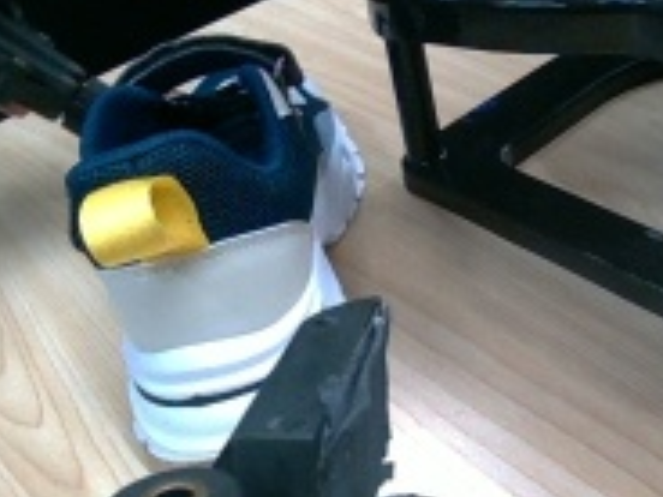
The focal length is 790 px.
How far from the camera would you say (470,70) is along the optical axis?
0.442m

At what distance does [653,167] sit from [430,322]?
0.426ft

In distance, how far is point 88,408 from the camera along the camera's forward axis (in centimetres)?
31.1

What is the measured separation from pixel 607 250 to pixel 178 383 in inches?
6.32

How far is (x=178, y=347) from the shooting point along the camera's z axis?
0.841 feet

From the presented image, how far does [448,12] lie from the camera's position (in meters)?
0.262

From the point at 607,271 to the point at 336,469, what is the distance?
23.3 centimetres

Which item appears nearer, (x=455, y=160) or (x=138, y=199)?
(x=138, y=199)

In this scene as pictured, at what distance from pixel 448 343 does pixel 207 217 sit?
101 millimetres

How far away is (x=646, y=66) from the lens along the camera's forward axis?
386 mm

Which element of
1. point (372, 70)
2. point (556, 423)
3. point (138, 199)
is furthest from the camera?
point (372, 70)

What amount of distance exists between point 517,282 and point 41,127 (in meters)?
0.323

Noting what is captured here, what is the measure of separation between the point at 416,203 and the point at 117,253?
0.162 meters

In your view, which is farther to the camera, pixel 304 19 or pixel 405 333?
pixel 304 19

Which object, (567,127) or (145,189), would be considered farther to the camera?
(567,127)

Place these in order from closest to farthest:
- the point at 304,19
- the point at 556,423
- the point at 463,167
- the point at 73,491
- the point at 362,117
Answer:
the point at 556,423 → the point at 73,491 → the point at 463,167 → the point at 362,117 → the point at 304,19

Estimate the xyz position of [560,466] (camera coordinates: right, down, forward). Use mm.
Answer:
(71, 68, 234)

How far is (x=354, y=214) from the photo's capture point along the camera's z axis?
359 mm

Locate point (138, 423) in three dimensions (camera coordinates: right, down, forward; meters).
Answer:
(-0.064, 0.060, 0.281)

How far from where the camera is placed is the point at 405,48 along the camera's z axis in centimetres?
32.2

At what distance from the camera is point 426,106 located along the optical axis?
34.1cm

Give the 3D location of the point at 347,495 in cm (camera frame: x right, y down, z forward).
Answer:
(0.2, 2.4, 7.7)

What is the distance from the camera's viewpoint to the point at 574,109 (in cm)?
37.4
